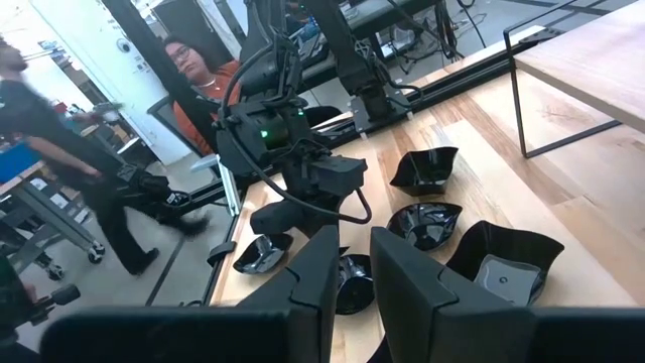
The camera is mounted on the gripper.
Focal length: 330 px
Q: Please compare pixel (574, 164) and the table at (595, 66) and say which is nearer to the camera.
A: table at (595, 66)
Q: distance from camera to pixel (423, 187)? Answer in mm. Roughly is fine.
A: 477
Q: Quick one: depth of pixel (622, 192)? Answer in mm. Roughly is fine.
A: 345
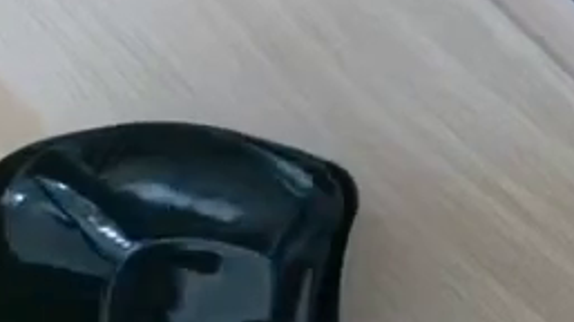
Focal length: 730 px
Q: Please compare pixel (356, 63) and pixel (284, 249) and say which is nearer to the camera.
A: pixel (284, 249)
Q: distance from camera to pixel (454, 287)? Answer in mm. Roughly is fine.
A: 154
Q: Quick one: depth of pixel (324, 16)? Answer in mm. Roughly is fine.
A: 163
